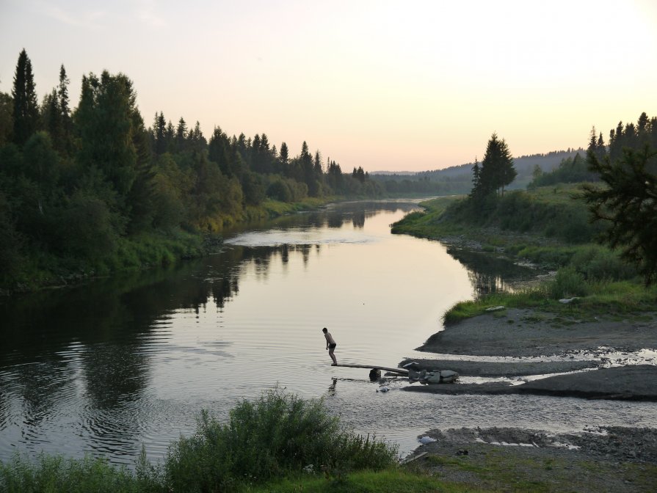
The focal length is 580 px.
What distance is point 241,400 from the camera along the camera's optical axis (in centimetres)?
2241

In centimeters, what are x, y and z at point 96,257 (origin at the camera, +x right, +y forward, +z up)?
(-2145, 5331, -98)

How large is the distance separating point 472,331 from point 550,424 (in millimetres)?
13552

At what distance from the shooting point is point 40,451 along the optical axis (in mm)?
17875

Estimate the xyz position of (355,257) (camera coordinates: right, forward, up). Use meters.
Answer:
(3.18, 67.44, -1.33)

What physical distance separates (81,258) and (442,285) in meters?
32.3

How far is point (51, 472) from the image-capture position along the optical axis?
43.3 feet

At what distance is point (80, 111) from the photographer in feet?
199

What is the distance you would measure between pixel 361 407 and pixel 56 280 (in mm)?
35213

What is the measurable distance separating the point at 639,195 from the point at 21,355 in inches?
1089

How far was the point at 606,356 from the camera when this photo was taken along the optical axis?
26219 millimetres

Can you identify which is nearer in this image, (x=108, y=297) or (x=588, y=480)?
(x=588, y=480)

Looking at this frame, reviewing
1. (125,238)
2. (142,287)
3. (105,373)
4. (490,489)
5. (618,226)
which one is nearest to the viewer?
(490,489)

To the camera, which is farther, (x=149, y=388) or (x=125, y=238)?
(x=125, y=238)

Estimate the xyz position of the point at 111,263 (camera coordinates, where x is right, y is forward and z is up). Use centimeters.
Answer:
(-2088, 5541, -166)

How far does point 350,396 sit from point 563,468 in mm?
9742

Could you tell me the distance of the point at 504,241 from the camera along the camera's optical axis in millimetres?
76875

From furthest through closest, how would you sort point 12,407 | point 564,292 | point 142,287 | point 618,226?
point 142,287 → point 564,292 → point 12,407 → point 618,226

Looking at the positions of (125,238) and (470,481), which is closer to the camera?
(470,481)

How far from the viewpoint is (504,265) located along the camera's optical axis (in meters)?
60.4

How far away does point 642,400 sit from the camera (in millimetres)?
20703

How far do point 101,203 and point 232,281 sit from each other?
13.7 meters

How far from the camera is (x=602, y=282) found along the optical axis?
3978 centimetres
